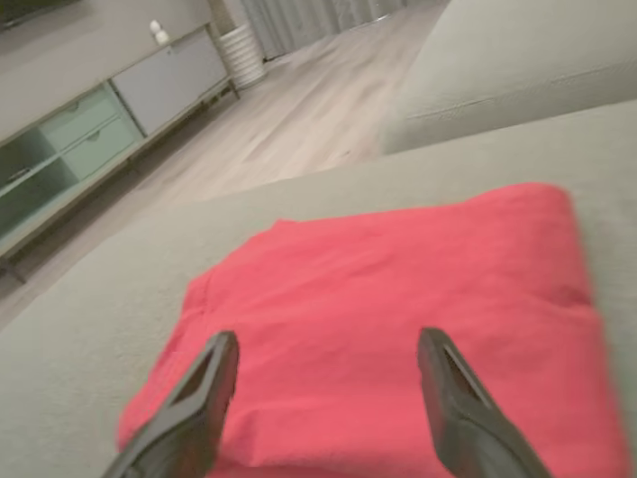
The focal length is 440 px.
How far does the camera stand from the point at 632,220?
214 mm

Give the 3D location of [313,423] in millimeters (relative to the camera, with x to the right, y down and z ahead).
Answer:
(-2, 70, 160)

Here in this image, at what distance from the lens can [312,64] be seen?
317.6 centimetres

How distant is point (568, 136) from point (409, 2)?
12.158ft

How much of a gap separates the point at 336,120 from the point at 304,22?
2.42 metres

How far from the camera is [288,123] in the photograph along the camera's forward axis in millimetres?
2215

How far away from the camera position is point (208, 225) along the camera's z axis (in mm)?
461

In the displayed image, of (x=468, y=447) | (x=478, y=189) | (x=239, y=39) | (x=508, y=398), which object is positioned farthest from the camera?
(x=239, y=39)

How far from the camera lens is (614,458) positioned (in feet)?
0.39

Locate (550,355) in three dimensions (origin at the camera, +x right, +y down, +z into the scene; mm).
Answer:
(78, 39, 144)

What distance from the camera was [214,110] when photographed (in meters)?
3.30

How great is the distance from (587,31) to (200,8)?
11.391 feet

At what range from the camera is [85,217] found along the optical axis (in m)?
2.32

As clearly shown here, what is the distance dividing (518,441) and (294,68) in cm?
357.2

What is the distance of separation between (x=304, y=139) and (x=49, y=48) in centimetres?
159.4

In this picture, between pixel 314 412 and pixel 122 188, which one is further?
pixel 122 188

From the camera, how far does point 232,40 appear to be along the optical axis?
10.976 ft

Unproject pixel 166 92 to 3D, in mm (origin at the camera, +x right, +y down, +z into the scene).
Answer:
(-863, -818, 2655)

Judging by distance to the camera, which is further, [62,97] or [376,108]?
[62,97]

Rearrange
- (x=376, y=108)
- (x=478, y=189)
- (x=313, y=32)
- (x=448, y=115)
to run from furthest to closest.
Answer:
(x=313, y=32)
(x=376, y=108)
(x=448, y=115)
(x=478, y=189)

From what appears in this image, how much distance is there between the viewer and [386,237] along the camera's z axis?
0.22 metres

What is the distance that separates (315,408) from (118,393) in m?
0.17

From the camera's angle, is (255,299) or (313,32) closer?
(255,299)
